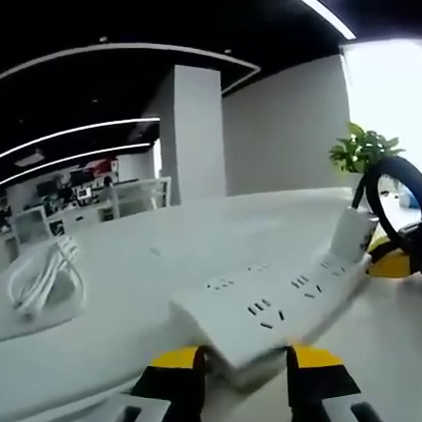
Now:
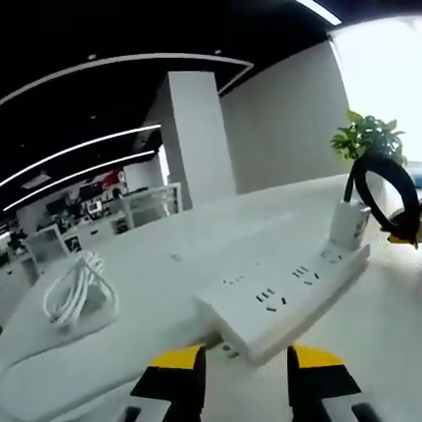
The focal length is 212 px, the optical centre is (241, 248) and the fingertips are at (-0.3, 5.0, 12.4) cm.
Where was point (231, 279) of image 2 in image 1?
[217, 284]
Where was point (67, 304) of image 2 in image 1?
[32, 290]
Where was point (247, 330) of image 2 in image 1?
[235, 349]
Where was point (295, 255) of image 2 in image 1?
[293, 263]
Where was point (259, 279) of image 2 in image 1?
[252, 287]
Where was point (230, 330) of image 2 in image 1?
[213, 347]
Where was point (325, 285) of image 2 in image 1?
[328, 300]
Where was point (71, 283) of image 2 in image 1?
[40, 268]
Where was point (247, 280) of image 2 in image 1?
[237, 287]
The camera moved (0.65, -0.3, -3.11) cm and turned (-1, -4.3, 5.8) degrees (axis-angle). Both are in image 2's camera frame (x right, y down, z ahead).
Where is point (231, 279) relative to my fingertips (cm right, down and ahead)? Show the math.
In image 1: (217, 284)
Lens distortion: small
Corrected for the turn = (217, 284) rotated by (1, 4.3, -5.8) degrees = (237, 281)
Disparity in x = 237 - 231 = 6 px, too small to triangulate
Estimated depth ~ 19.1 cm
Right of the camera = (x - centre x) * depth / focal length = (231 - 241) * 19.1 / 212 = -0.9 cm
Down from the camera = (y - centre y) * depth / focal length = (279 - 248) * 19.1 / 212 = 2.8 cm
Offset = (right, down, depth) - fingertips = (-0.9, 2.8, 19.1) - (-0.3, 5.0, 12.4) = (-0.6, -2.2, 6.7) cm
Between the fingers? no
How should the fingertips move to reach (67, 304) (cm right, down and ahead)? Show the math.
In image 1: (32, 290)
Lens distortion: too large to triangulate
Estimated depth ~ 19.4 cm
Right of the camera ~ -22.2 cm
Down from the camera ~ 7.1 cm
Offset = (right, down, depth) - fingertips = (-22.2, 7.1, 19.4) - (-0.3, 5.0, 12.4) = (-21.9, 2.1, 7.0) cm
Between the fingers? no
